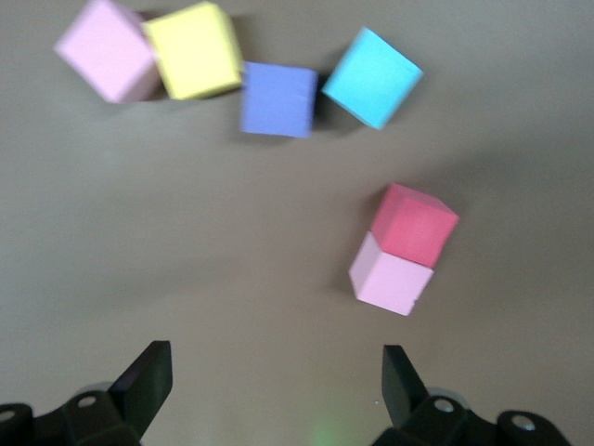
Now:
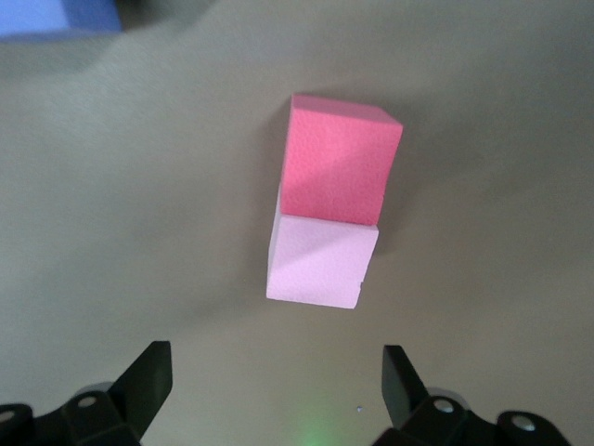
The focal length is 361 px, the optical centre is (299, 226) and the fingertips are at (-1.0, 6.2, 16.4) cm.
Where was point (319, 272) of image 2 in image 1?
[392, 288]
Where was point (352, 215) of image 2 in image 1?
[419, 259]
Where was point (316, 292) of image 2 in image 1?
[387, 301]
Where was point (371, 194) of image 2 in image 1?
[432, 249]
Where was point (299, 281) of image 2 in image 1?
[379, 291]
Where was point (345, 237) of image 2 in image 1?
[412, 271]
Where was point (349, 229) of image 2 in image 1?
[416, 267]
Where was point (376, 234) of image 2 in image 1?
[430, 272]
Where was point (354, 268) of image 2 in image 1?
[413, 289]
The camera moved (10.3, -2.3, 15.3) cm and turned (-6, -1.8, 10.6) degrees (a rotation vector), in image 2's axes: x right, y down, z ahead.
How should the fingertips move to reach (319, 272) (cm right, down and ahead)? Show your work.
Same point in image 1: (392, 288)
Lens distortion: small
Without the rotation = (392, 288) rotated by (6, 1.8, -10.6) degrees = (410, 231)
Disparity in x = 410 - 319 = 91 px
Pixels from centre = 410 - 299 = 111 px
Depth = (focal length * move right - pixels from centre * move ahead) / disparity = (361 * 10.3 - 111 * 15.3) / 91 = (3718.3 - 1698.3) / 91 = 2020 / 91 = 22.2 cm
Right of the camera = (x - centre x) * depth / focal length = (319 - 299) * 22.2 / 361 = 1.2 cm
Down from the camera = (y - centre y) * depth / focal length = (272 - 226) * 22.2 / 361 = 2.8 cm
Offset = (right, down, depth) - fingertips = (1.2, 2.8, 22.2) - (-1.0, 6.2, 16.4) = (2.2, -3.4, 5.8) cm
Would the fingertips close on that exact spot? no
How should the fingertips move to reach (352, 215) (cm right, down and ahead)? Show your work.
Same point in image 1: (419, 259)
Lens distortion: small
Without the rotation = (419, 259) rotated by (6, 1.8, -10.6) degrees = (432, 198)
Disparity in x = 432 - 352 = 80 px
Pixels from centre = 432 - 299 = 133 px
Depth = (focal length * move right - pixels from centre * move ahead) / disparity = (361 * 10.3 - 133 * 15.3) / 80 = (3718.3 - 2034.9) / 80 = 1683.4 / 80 = 21.0 cm
Right of the camera = (x - centre x) * depth / focal length = (352 - 299) * 21.0 / 361 = 3.1 cm
Down from the camera = (y - centre y) * depth / focal length = (215 - 226) * 21.0 / 361 = -0.6 cm
Offset = (right, down, depth) - fingertips = (3.1, -0.6, 21.0) - (-1.0, 6.2, 16.4) = (4.1, -6.8, 4.6) cm
Would the fingertips close on that exact spot? no
